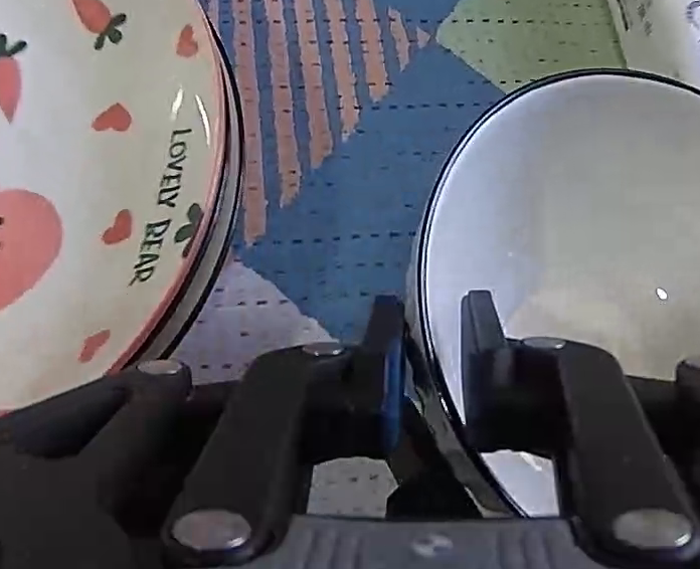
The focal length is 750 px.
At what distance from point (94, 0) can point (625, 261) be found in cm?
18.8

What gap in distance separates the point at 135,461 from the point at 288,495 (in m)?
0.018

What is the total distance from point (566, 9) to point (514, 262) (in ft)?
0.582

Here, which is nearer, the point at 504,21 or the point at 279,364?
the point at 279,364

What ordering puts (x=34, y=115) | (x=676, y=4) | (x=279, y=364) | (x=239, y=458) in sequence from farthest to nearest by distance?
(x=676, y=4)
(x=34, y=115)
(x=279, y=364)
(x=239, y=458)

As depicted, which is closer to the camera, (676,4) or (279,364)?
(279,364)

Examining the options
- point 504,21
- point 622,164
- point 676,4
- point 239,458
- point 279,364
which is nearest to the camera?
point 239,458

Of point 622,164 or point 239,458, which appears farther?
point 622,164

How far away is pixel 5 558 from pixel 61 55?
0.687 ft

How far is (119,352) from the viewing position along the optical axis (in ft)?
0.597

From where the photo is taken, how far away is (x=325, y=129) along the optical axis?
0.873 feet

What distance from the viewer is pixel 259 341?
239 mm

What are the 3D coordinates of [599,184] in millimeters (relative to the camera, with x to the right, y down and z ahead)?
(62, -24, 180)

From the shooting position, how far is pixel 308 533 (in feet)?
0.215

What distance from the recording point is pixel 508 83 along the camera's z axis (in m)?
0.284

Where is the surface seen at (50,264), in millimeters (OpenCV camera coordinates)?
(-89, -3, 211)

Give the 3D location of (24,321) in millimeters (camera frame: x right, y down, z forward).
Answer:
(-94, 14, 204)

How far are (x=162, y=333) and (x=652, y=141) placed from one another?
13.4cm

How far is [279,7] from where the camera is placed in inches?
11.00

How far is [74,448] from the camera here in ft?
0.275

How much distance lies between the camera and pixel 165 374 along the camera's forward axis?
9.7 centimetres

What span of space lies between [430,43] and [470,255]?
0.147 meters

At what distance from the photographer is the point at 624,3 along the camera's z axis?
0.927 ft
